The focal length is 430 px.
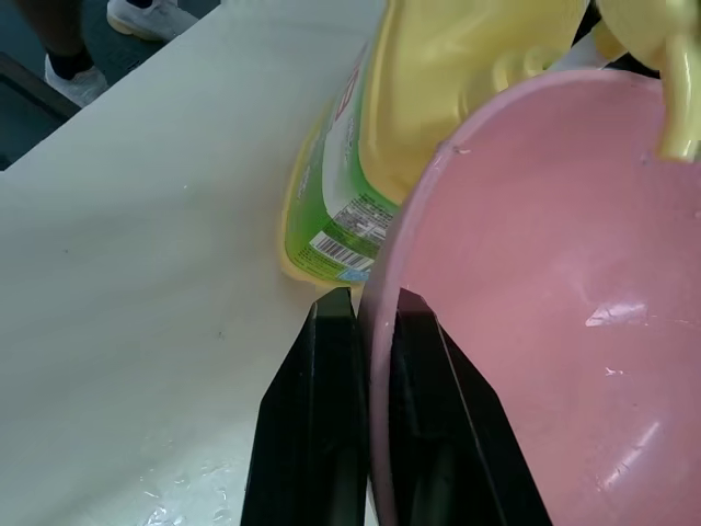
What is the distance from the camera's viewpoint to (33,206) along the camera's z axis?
23.3 cm

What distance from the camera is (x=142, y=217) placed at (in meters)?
0.25

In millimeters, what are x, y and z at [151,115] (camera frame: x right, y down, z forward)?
(-123, -94, 275)

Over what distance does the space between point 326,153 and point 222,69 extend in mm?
153

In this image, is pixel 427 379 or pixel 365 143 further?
pixel 365 143

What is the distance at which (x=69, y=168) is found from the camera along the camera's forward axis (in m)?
0.25

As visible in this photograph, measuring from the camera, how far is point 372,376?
0.07 m

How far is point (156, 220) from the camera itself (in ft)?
0.84

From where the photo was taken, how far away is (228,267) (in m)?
0.26

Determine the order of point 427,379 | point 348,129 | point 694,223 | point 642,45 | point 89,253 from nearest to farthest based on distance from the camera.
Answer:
1. point 427,379
2. point 642,45
3. point 694,223
4. point 348,129
5. point 89,253

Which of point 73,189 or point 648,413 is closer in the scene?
point 648,413

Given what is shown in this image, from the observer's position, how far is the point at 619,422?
0.15 metres

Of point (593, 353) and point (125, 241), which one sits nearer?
point (593, 353)

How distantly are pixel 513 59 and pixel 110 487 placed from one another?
0.824 feet

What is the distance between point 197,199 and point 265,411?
231mm

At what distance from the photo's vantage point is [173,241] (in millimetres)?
256

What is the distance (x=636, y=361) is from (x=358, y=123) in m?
0.13

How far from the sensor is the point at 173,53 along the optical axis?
0.968 ft

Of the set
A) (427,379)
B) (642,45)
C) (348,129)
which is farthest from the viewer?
(348,129)

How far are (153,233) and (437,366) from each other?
9.00 inches

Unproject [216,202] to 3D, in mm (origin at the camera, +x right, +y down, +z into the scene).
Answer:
(-81, -38, 274)

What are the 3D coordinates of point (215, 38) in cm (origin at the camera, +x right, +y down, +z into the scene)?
(-9.4, -16.2, 31.2)

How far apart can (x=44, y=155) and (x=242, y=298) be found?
13.8 cm
